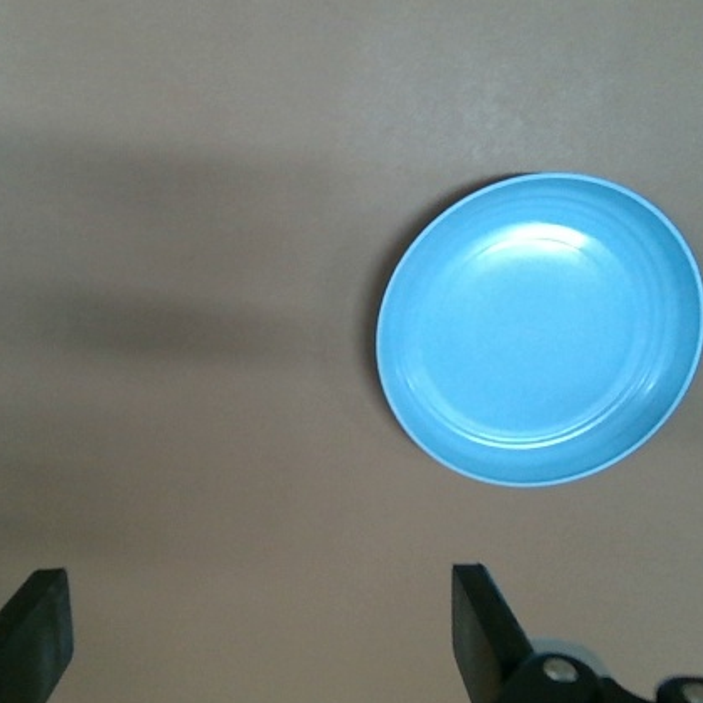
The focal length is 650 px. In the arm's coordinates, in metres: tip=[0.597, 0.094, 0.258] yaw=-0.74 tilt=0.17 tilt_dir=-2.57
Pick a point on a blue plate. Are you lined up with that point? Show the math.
Blue plate: at (542, 322)
Spot straight below the gripper: (302, 319)
Error right in the picture: about 0.152 m
Error up in the picture: about -0.002 m
Picture right, in the arm's axes = (cos(yaw), sin(yaw)) = (cos(-0.74), sin(-0.74)) = (0.738, -0.674)
Picture up, in the arm's axes = (-sin(yaw), cos(yaw)) = (0.674, 0.738)
Move = error right * picture right + error up * picture up = 0.152 * (0.738, -0.674) + (-0.002) * (0.674, 0.738) = (0.111, -0.104) m
Goal = tip + move = (0.597, 0.094) + (0.111, -0.104) = (0.708, -0.010) m
Length of the move = sqrt(0.111^2 + (-0.104)^2) = 0.152 m
Lined up (within 0.02 m)? 0.152 >= 0.02, so no
